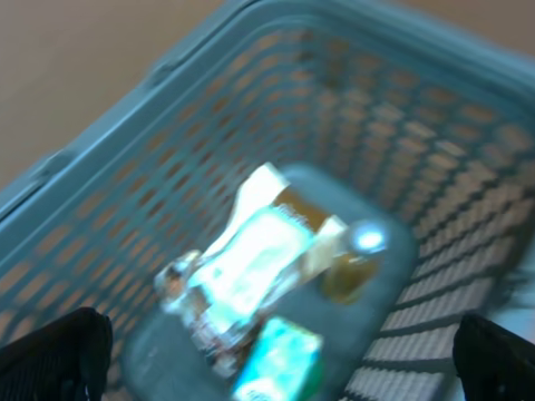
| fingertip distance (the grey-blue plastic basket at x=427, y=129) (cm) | 30.1 |
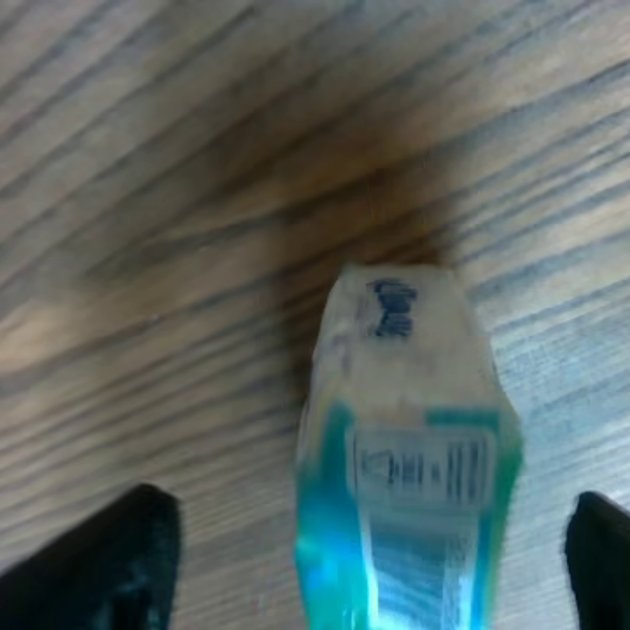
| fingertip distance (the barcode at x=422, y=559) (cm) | 2.1 |
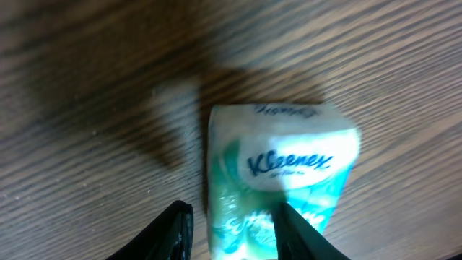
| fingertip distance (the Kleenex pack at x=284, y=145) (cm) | 3.9 |
